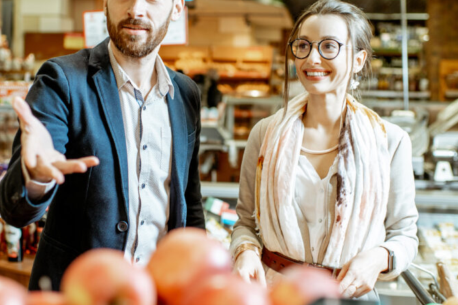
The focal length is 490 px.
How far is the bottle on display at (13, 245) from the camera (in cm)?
260.5
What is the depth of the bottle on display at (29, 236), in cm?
270.5
